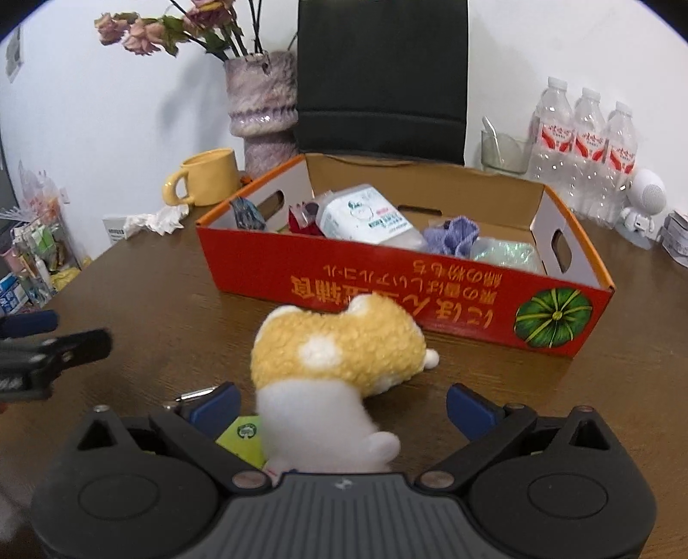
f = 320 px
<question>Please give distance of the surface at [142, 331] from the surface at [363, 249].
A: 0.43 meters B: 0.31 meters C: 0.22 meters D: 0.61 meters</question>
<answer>C</answer>
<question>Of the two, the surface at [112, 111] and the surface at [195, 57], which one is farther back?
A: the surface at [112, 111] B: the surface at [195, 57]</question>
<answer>A</answer>
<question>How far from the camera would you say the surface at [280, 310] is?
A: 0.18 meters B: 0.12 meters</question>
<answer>A</answer>
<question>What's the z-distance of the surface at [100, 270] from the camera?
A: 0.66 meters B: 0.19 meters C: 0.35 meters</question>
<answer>C</answer>
